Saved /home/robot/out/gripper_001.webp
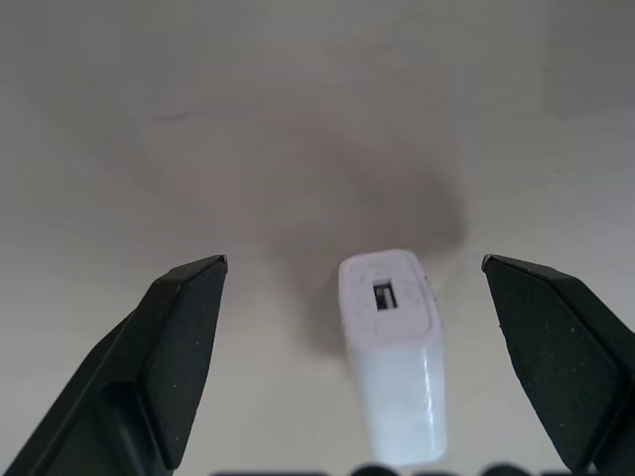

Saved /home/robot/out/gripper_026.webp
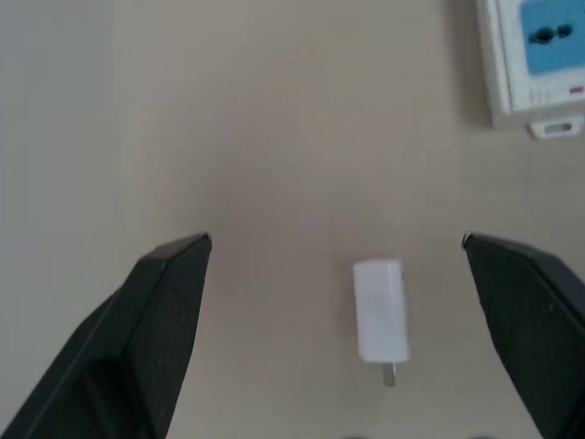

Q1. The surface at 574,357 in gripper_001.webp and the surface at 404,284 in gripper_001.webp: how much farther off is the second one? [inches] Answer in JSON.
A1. {"answer_in": 1.1}

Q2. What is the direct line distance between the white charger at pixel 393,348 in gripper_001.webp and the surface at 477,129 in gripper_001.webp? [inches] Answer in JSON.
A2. {"answer_in": 2.2}

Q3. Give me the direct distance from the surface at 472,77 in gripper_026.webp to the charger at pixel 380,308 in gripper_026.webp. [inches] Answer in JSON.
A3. {"answer_in": 4.9}

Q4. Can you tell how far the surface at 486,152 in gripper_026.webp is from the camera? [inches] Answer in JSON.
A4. {"answer_in": 7.4}

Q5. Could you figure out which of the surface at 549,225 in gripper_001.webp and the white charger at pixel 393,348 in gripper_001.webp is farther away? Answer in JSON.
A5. {"answer": "surface at 549,225 in gripper_001.webp"}

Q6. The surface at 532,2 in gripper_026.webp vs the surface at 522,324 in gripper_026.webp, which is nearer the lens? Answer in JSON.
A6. {"answer": "surface at 522,324 in gripper_026.webp"}

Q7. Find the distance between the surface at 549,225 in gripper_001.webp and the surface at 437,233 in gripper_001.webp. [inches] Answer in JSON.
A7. {"answer_in": 1.2}

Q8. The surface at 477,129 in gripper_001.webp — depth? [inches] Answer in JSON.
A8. {"answer_in": 3.7}

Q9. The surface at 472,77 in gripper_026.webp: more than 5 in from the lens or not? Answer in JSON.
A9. {"answer": true}

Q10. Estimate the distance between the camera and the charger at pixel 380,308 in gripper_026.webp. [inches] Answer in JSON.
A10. {"answer_in": 6.8}

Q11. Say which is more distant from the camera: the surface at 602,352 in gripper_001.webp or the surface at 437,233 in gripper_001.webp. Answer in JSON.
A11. {"answer": "surface at 437,233 in gripper_001.webp"}

